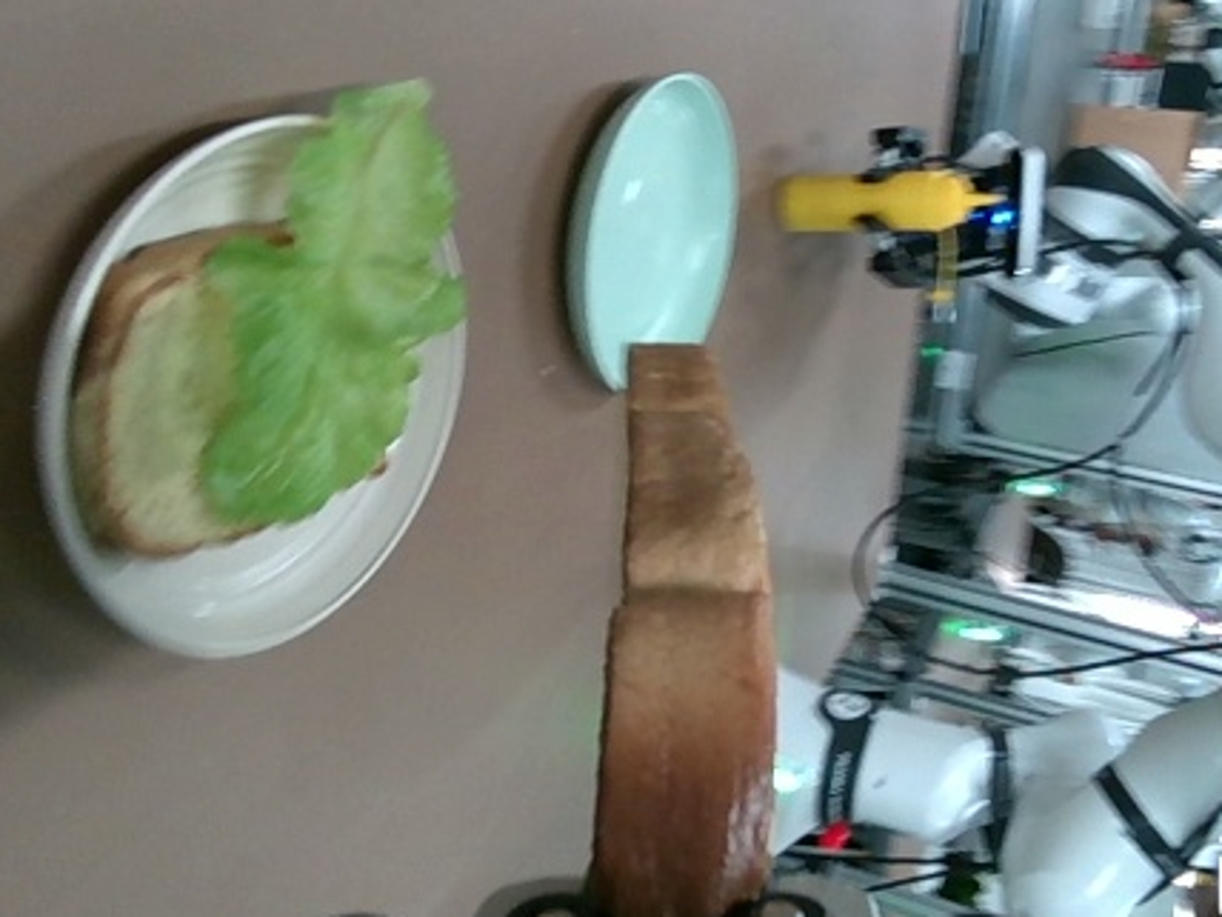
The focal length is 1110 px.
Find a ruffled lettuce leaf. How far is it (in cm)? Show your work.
Location: (335, 301)
Edges: (332, 497), (338, 97)
Size in pixels = √((338 − 332)² + (497 − 97)²) = 400 px
Actual size ≈ 15.2 cm
Depth = focal length × actual size / size in pixels = 1110 × 15.2 / 400 = 42.2 cm
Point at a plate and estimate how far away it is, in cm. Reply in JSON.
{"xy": [241, 598], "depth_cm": 42.9}
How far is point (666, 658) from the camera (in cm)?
12.3
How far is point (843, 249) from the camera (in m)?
1.187
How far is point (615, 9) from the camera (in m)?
0.629
